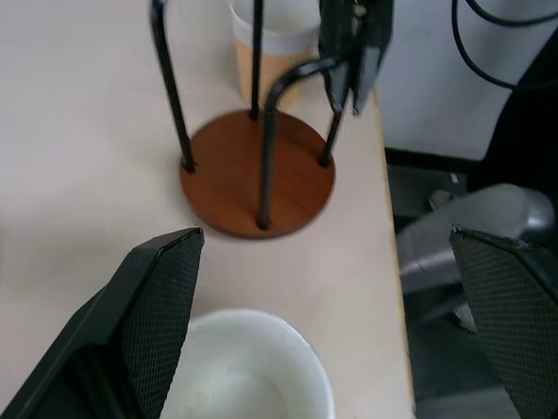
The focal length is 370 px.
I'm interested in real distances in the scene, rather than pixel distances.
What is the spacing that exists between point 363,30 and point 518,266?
0.139 m

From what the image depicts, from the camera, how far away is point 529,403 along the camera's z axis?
69mm

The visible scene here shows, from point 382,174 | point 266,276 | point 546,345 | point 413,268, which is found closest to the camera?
point 546,345

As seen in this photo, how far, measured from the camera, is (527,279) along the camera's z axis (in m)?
0.071

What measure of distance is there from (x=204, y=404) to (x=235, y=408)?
18 mm

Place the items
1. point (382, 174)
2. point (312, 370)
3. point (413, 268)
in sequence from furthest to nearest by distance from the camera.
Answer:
point (413, 268) > point (382, 174) > point (312, 370)

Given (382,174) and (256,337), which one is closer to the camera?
(256,337)

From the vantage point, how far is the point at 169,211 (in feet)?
0.894

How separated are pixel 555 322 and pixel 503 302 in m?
0.015

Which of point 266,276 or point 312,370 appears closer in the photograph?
point 312,370

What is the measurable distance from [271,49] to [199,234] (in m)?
0.219

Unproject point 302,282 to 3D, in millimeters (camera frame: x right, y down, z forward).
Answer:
(16, 50, 253)

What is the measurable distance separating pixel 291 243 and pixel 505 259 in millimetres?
193

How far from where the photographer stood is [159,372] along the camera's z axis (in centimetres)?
7.3

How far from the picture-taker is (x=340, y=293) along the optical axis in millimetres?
251

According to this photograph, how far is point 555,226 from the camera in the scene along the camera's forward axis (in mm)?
402

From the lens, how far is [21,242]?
0.838 ft

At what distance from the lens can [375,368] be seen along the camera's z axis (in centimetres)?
22.7

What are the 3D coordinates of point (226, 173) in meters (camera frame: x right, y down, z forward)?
(-0.039, -0.027, 0.278)

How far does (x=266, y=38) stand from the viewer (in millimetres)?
273

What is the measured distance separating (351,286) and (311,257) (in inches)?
1.36

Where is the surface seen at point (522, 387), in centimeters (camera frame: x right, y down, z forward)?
(4.8, 3.5, 7.1)

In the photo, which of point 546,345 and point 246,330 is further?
point 246,330
